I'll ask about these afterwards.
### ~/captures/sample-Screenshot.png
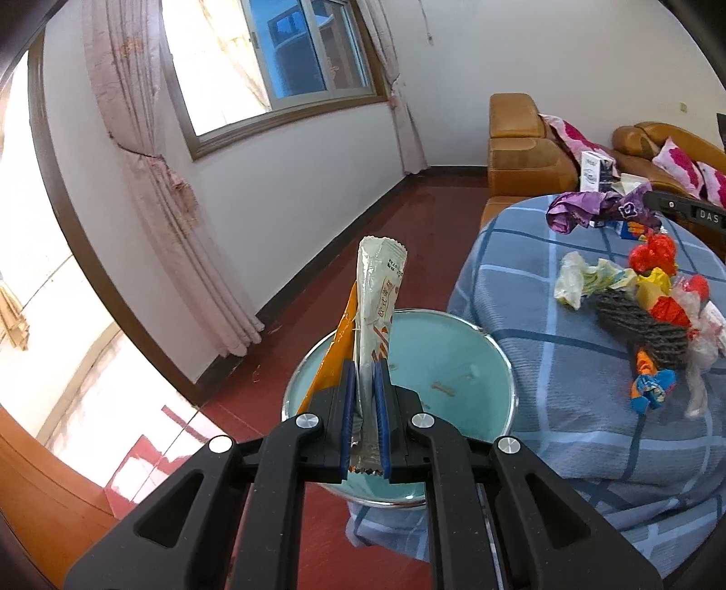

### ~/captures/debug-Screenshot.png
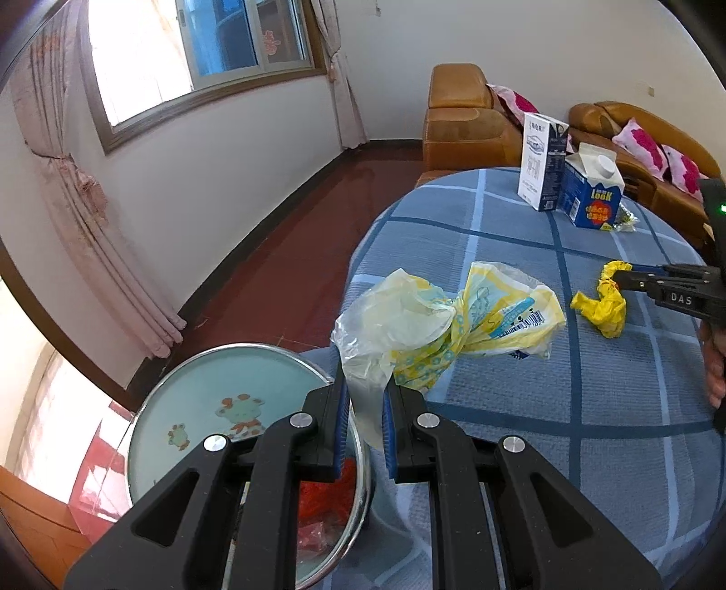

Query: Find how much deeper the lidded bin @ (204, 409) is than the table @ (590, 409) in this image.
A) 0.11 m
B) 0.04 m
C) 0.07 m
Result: A) 0.11 m
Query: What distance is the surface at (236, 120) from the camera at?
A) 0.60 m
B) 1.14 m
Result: B) 1.14 m
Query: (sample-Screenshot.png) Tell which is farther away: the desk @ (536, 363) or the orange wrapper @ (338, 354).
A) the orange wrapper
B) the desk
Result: B) the desk
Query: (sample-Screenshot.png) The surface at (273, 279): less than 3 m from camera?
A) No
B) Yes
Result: B) Yes
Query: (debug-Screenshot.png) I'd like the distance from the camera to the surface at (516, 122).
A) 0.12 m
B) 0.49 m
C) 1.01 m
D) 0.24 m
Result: C) 1.01 m
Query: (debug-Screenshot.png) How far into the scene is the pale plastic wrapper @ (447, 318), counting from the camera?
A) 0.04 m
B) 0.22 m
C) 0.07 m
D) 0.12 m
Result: D) 0.12 m
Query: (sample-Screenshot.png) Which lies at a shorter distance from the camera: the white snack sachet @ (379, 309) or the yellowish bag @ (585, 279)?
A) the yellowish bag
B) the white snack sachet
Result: B) the white snack sachet
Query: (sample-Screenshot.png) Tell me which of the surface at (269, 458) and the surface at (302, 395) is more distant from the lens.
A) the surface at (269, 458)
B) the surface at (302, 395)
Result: B) the surface at (302, 395)
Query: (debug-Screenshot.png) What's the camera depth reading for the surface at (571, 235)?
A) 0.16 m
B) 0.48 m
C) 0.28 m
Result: C) 0.28 m
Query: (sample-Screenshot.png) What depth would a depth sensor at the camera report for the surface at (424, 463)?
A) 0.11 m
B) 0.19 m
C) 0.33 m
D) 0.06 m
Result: D) 0.06 m
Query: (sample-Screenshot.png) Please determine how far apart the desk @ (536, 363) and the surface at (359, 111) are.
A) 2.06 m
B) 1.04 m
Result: A) 2.06 m
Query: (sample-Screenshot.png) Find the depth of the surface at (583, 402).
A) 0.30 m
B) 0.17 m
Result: B) 0.17 m
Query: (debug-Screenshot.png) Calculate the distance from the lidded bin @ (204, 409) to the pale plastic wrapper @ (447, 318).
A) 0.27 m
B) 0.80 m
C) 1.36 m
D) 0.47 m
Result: A) 0.27 m
